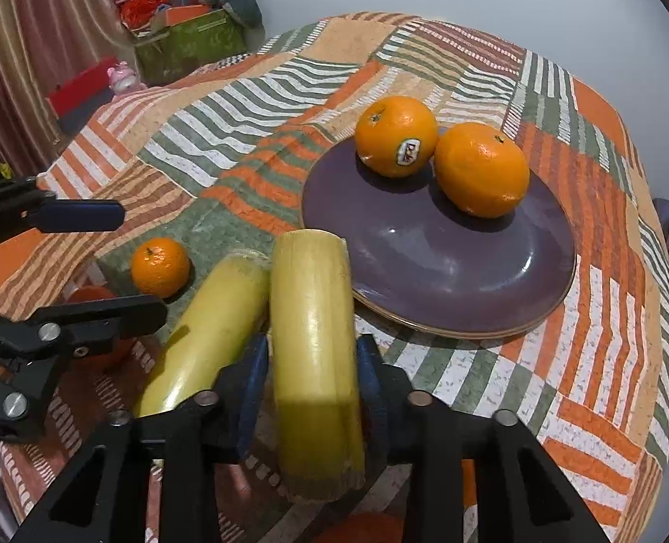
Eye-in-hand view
How far does the camera sit from the purple plate near (x=456, y=261)? (in inches) Roughly is fine. Leave out the unit.
7
Checking: how far is the table near (x=246, y=113) from the surface at (x=433, y=441)? (in inches) Roughly is fine. Leave out the unit.
14
Distance from camera to the surface at (x=283, y=80) minus distance to the surface at (x=138, y=471): what is it? (in inches) Roughly is fine. Leave out the unit.
11
If I'm looking through this camera, how far away is the table near (x=246, y=113)? (in inches) Roughly is fine. Leave out the unit.
12
The surface at (x=81, y=294) vs the surface at (x=524, y=182): is the first one farther from the camera?
no
